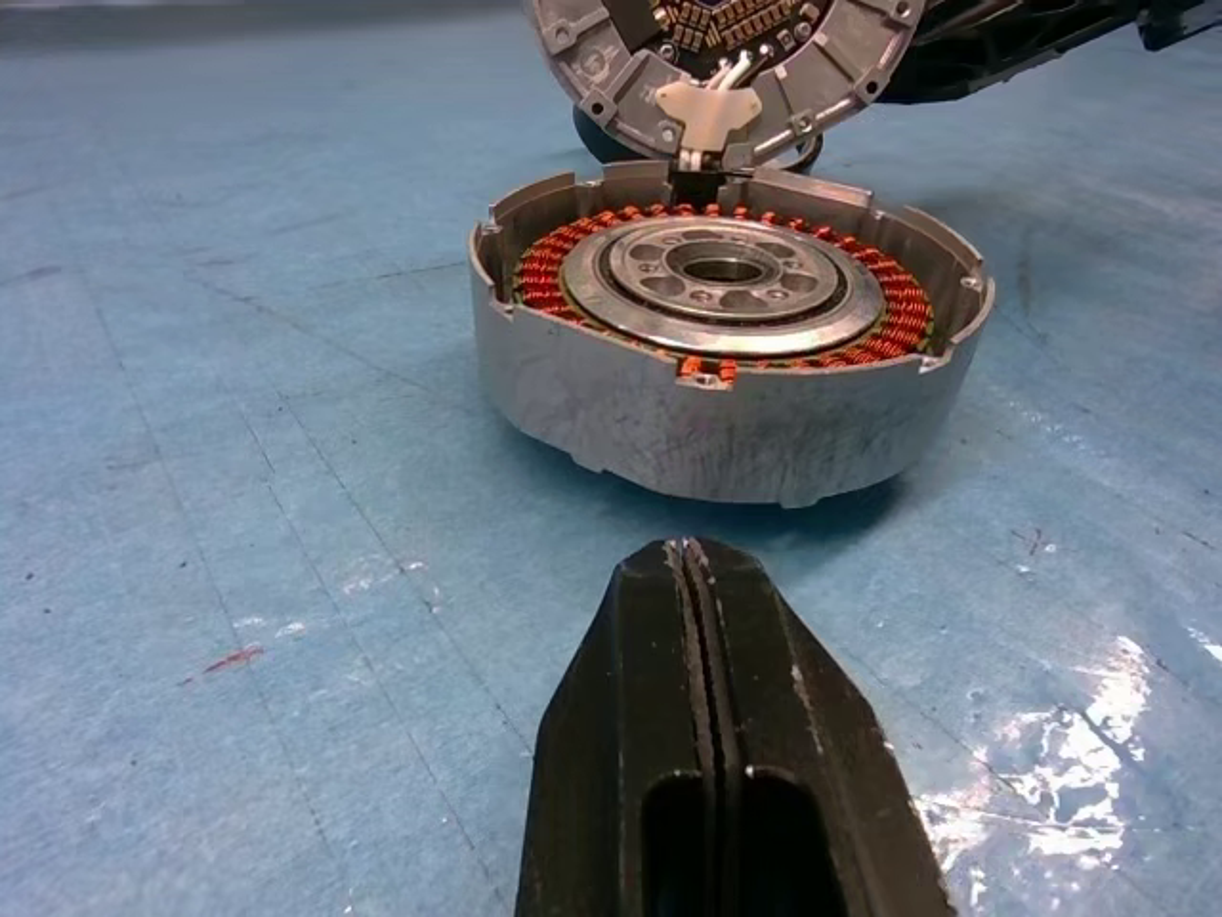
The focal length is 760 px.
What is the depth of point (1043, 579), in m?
0.122
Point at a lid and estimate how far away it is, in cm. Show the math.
Position in the image: (701, 85)
Edge pixels: (562, 85), (884, 85)
Apparent size = 884 - 562 = 322 px
Real size ~ 7.1 cm
Distance from the camera = focal length * real size / apparent size = 760 * 7.1 / 322 = 16.8 cm
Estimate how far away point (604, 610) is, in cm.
8.5
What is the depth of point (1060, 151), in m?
0.289
